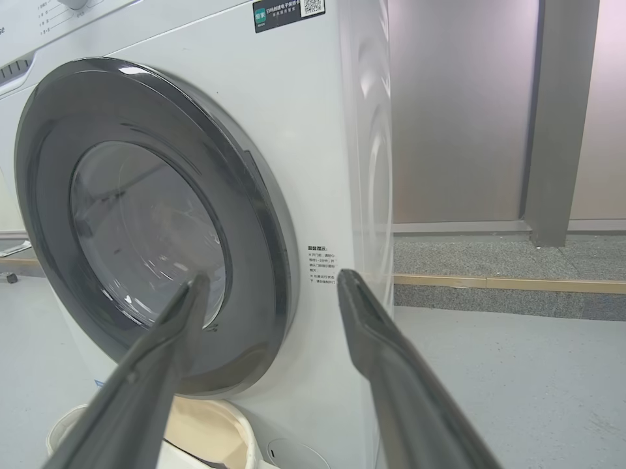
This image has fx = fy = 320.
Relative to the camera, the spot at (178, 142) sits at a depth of 35 cm.
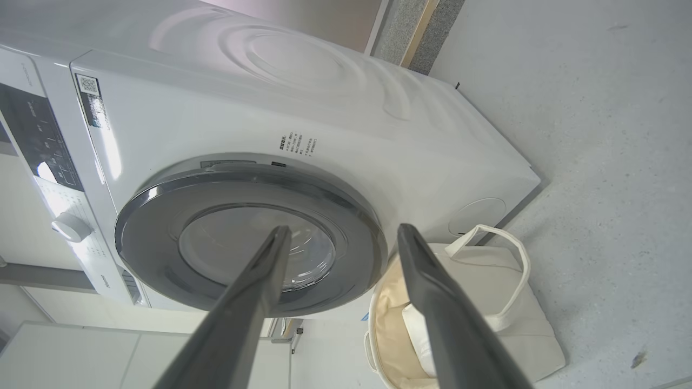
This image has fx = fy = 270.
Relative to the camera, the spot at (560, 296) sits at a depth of 43 cm.
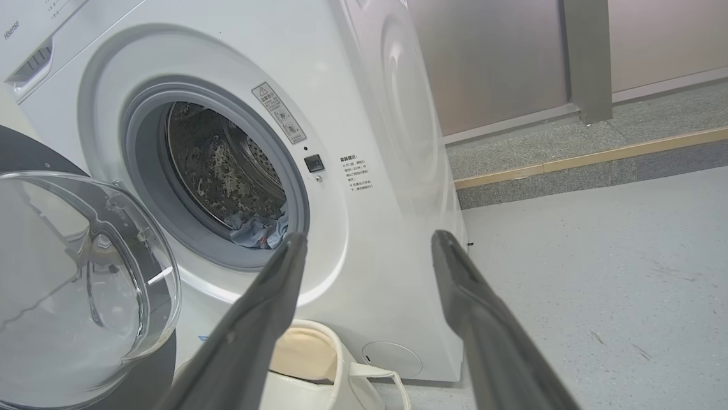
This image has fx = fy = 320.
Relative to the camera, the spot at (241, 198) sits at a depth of 67 cm.
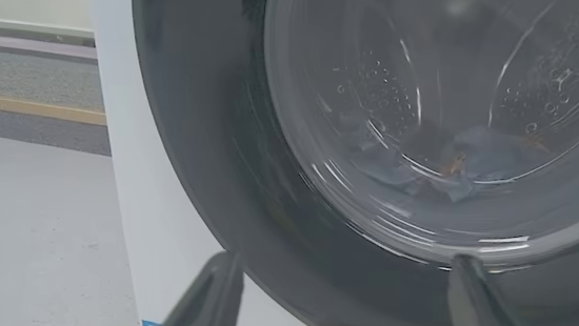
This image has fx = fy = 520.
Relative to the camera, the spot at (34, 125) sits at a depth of 158 cm.
